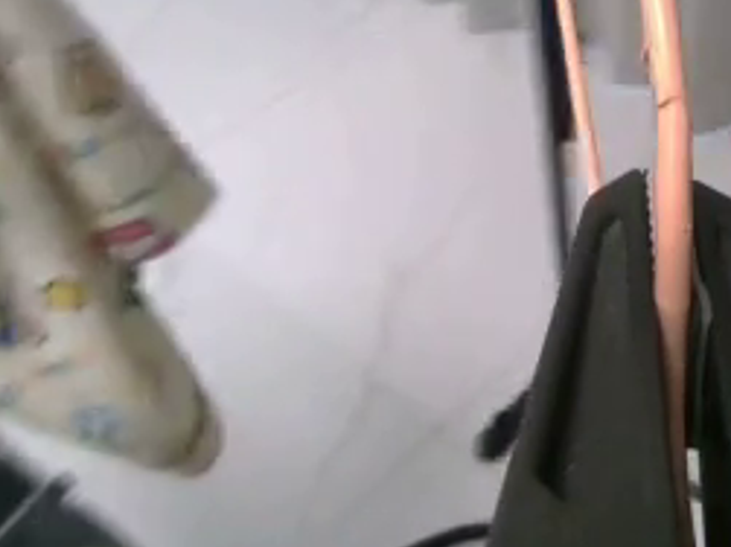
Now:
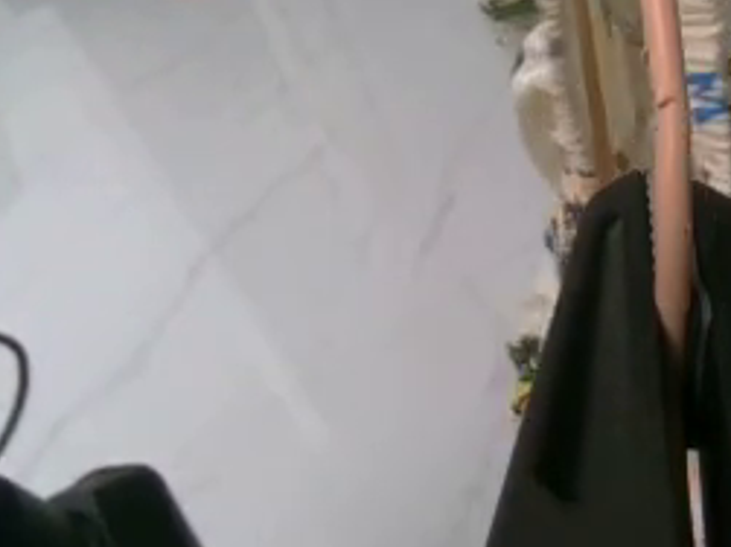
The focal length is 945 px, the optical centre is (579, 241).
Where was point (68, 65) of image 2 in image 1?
out of view
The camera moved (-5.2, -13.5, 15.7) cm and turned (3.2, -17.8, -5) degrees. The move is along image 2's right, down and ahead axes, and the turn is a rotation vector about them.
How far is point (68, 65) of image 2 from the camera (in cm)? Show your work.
Same point in image 1: out of view, so can't triangulate
Estimated depth ≈ 269.5 cm
